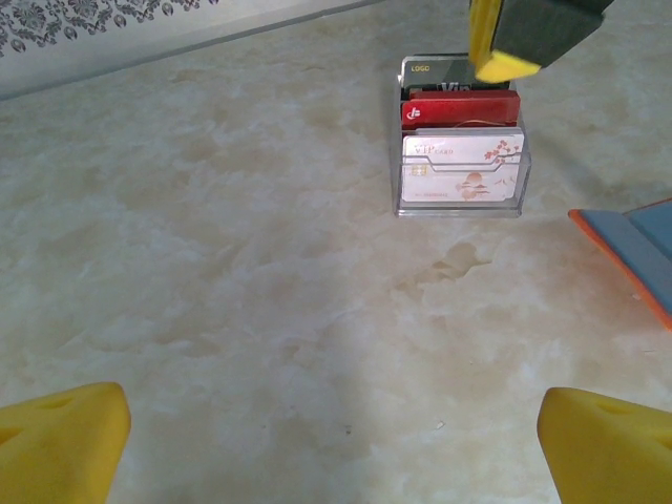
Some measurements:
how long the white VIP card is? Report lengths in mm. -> 92 mm
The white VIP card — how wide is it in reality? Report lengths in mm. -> 57 mm
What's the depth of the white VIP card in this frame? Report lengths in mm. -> 334 mm
